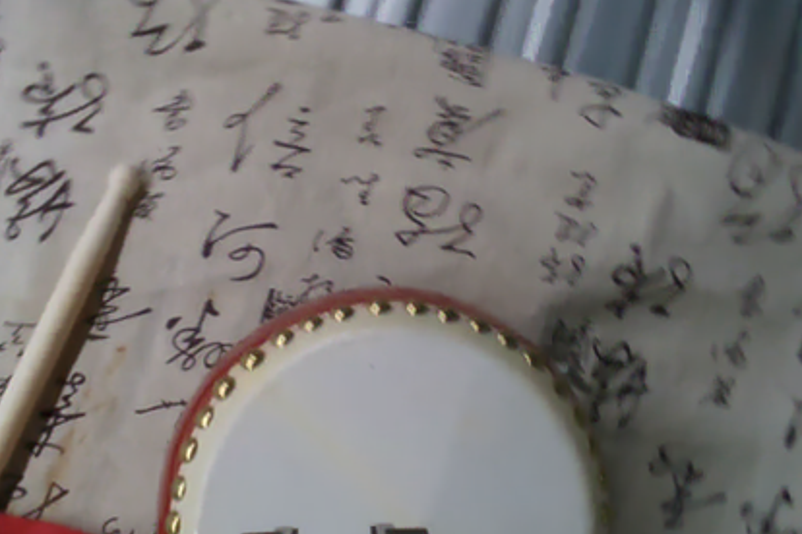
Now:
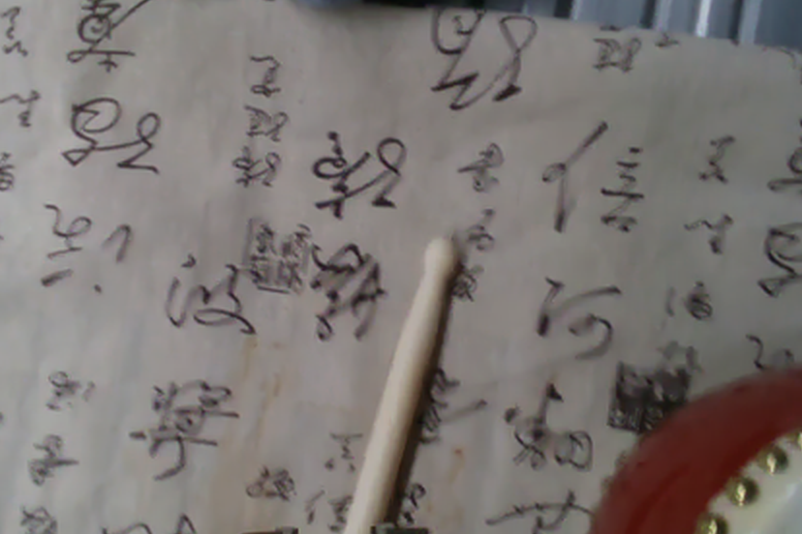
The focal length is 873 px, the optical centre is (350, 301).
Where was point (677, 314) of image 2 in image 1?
[321, 251]
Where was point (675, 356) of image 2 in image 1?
[316, 287]
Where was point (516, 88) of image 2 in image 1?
[201, 42]
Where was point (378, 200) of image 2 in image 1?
[79, 126]
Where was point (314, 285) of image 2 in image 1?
[9, 192]
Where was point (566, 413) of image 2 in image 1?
[219, 326]
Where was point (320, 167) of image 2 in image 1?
[31, 92]
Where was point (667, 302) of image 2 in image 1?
[315, 241]
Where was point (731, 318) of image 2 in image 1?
[367, 260]
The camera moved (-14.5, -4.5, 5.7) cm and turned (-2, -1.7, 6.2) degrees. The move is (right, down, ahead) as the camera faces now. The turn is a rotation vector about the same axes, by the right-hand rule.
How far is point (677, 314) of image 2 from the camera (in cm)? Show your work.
Match in image 1: (321, 251)
Lens distortion: small
With the camera's turn undone = (321, 251) rotated by (2, 1.7, -6.2) degrees = (340, 222)
Disparity in x = 340 − 677 = -337 px
Pixels from centre = 340 − 350 = -10 px
Depth = (focal length × move right − pixels from centre × move ahead) ÷ disparity = (873 × (-14.5) − (-10) × 5.7) ÷ (-337) = (-12658.5 − (-57)) ÷ (-337) = -12601.5 ÷ (-337) = 37.4 cm
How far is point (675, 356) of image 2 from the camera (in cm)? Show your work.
Match in image 1: (316, 287)
Lens distortion: small
With the camera's turn undone = (316, 287) rotated by (2, 1.7, -6.2) degrees = (339, 259)
Disparity in x = 339 − 675 = -336 px
Pixels from centre = 339 − 350 = -11 px
Depth = (focal length × move right − pixels from centre × move ahead) ÷ disparity = (873 × (-14.5) − (-11) × 5.7) ÷ (-336) = (-12658.5 − (-62.7)) ÷ (-336) = -12595.8 ÷ (-336) = 37.5 cm
